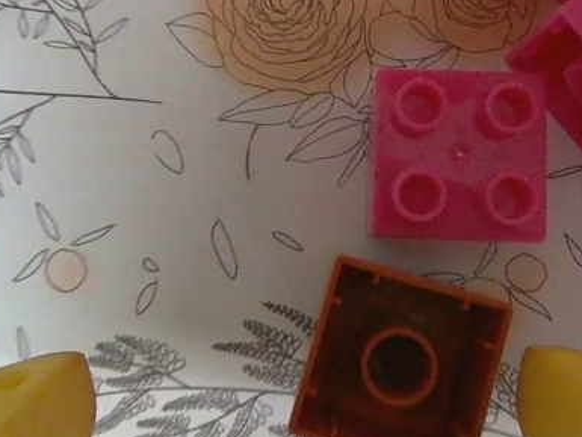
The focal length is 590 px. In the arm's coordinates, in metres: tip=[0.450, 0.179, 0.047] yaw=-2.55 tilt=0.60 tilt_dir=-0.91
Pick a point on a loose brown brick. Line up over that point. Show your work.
Loose brown brick: at (401, 368)
Where the gripper would land: (308, 367)
Gap right in the picture ≈ 0.017 m
Gap up in the picture ≈ -0.002 m
Picture right, in the arm's axes = (cos(yaw), sin(yaw)) = (cos(-2.55), sin(-2.55)) = (-0.830, -0.558)
Picture up, in the arm's axes = (-sin(yaw), cos(yaw)) = (0.558, -0.830)
Move = gap right × picture right + gap up × picture up = 0.017 × (-0.830, -0.558) + (-0.002) × (0.558, -0.830) = (-0.015, -0.008) m
Target = tip + move = (0.450, 0.179) + (-0.015, -0.008) = (0.435, 0.171) m
Distance to move = √((-0.015)² + (-0.008)²) = 0.017 m
Lined up before the move (within 0.02 m)? 0.017 < 0.02, so yes
